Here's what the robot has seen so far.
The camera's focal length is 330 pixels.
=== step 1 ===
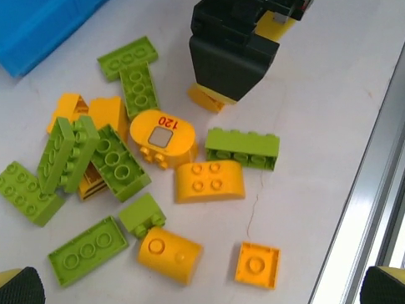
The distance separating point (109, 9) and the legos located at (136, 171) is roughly 25.7 cm.
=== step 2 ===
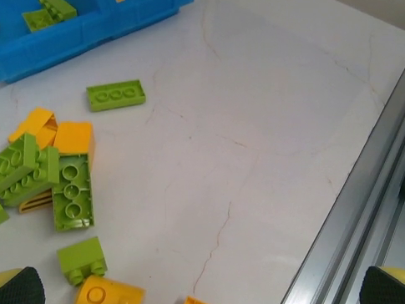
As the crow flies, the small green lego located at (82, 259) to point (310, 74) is 39.1 cm.
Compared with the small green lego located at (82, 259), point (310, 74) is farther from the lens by 23.6 cm.
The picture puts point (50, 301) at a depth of 24.8 cm.
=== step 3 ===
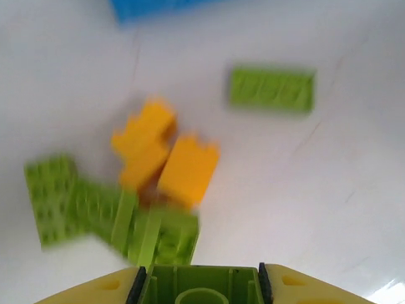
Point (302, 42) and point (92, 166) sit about 19.7 cm from each other.
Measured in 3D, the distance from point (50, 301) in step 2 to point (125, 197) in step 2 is 10.8 cm.
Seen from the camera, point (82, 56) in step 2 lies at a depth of 43.0 cm.
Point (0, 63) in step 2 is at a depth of 34.1 cm.
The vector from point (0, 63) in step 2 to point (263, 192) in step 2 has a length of 30.7 cm.
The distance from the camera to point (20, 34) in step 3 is 27.2 cm.
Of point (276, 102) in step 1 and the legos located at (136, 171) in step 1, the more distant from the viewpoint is point (276, 102) in step 1.
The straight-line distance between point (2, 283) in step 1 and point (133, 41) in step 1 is 34.1 cm.
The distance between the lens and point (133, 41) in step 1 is 37.8 cm.
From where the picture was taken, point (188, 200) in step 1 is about 28.9 cm away.
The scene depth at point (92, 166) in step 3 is 25.2 cm.
